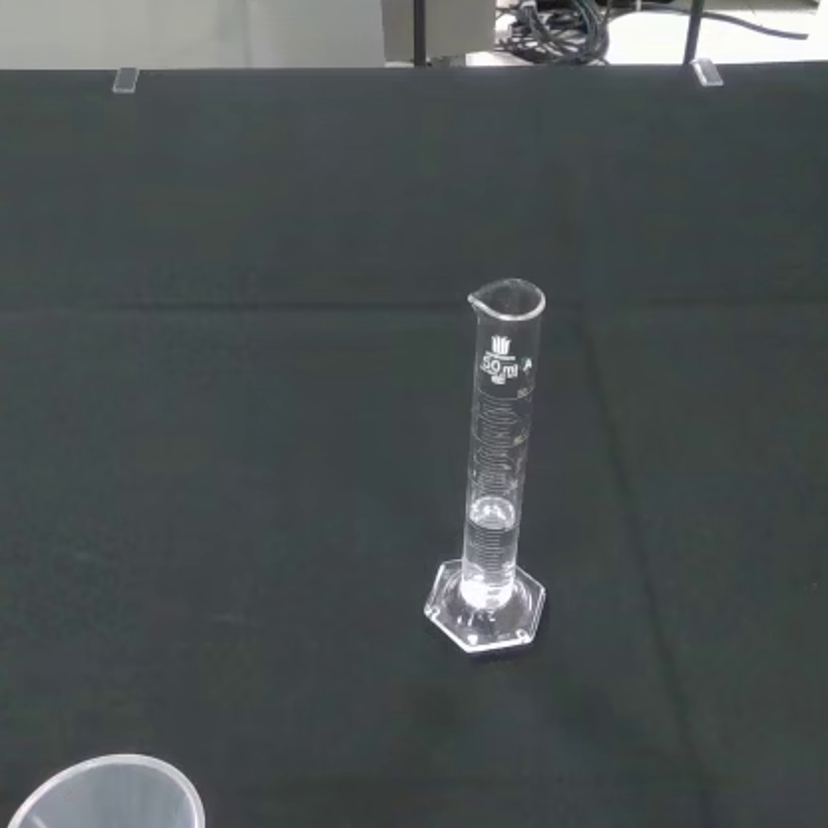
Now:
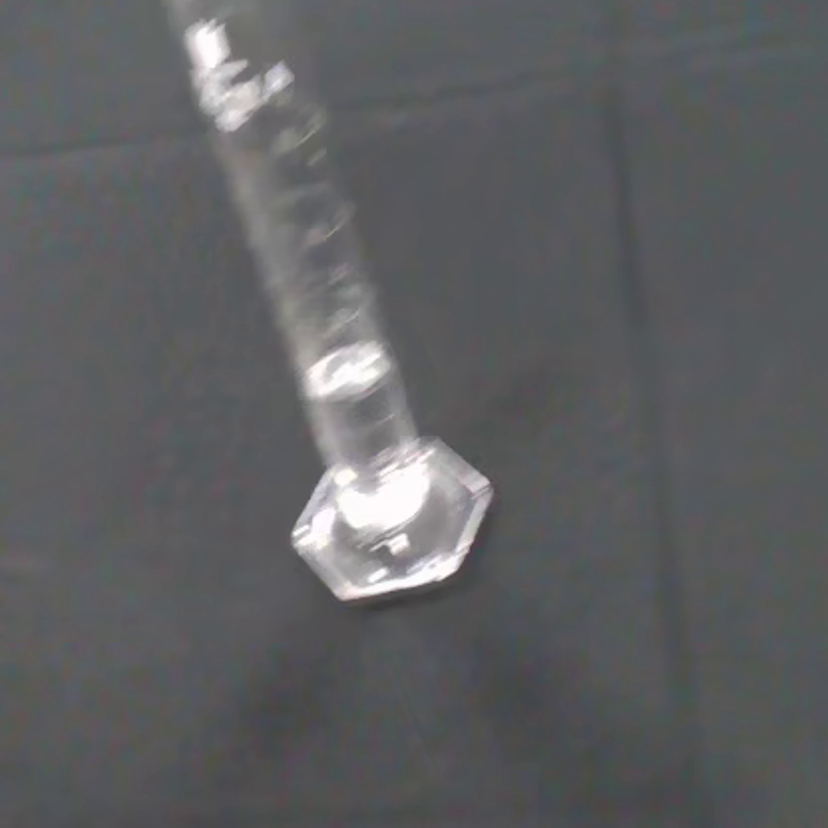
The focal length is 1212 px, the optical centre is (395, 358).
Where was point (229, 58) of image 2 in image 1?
[509, 353]
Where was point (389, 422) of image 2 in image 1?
[512, 545]
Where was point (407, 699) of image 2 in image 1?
[513, 718]
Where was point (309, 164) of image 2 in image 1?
[527, 403]
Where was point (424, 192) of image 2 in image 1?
[462, 375]
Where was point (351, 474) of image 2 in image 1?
[478, 575]
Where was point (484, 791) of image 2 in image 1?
[570, 771]
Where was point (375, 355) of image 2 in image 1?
[517, 505]
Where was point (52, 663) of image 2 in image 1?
[269, 691]
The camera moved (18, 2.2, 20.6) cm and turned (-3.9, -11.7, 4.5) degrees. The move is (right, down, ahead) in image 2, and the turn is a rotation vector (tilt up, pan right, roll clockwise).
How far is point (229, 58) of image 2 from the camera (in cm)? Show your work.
In image 1: (509, 353)
Lens distortion: small
Without the rotation = (509, 353) rotated by (3.9, 11.7, -4.5) degrees = (764, 249)
Disparity in x = 764 - 229 = 535 px
Pixels from centre = 764 - 395 = 369 px
Depth = (focal length × move right - pixels from centre × move ahead) / disparity = (1212 × 18 - 369 × 20.6) / 535 = (21816 - 7601.4) / 535 = 14214.6 / 535 = 26.6 cm
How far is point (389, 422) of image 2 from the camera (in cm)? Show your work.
In image 1: (512, 545)
Lens distortion: small
Without the rotation = (512, 545) rotated by (3.9, 11.7, -4.5) degrees = (780, 447)
Disparity in x = 780 - 389 = 391 px
Pixels from centre = 780 - 395 = 385 px
Depth = (focal length × move right - pixels from centre × move ahead) / disparity = (1212 × 18 - 385 × 20.6) / 391 = (21816 - 7931) / 391 = 13885 / 391 = 35.5 cm
